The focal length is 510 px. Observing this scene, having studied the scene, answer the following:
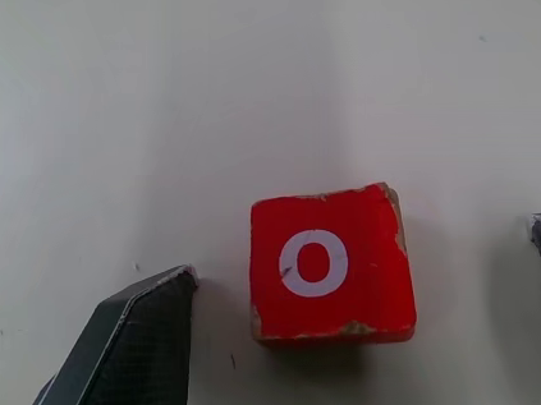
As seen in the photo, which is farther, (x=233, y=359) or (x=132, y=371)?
(x=233, y=359)

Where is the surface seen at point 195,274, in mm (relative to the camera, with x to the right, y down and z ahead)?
(-17, 16, 113)

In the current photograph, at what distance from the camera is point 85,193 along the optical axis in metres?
0.131

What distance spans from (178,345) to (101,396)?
0.030 metres

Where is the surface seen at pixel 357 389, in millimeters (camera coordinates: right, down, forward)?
(17, 37, 97)

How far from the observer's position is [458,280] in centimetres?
10.1

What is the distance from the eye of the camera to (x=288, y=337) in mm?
88

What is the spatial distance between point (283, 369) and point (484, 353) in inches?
1.55

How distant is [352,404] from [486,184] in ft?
0.180

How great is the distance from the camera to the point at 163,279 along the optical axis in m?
0.096

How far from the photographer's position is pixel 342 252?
92mm

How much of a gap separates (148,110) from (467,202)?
0.085m

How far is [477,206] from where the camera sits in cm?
10.7

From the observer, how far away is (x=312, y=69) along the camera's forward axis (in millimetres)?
134

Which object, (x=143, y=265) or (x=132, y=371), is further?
(x=143, y=265)

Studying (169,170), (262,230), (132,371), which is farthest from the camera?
(169,170)

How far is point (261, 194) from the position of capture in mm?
120

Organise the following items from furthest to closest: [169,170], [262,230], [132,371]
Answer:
1. [169,170]
2. [262,230]
3. [132,371]

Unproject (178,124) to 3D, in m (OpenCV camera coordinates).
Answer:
(-0.024, -0.020, 0.135)

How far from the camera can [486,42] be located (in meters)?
0.127

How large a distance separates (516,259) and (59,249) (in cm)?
10.4

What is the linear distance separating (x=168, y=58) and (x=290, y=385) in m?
0.096
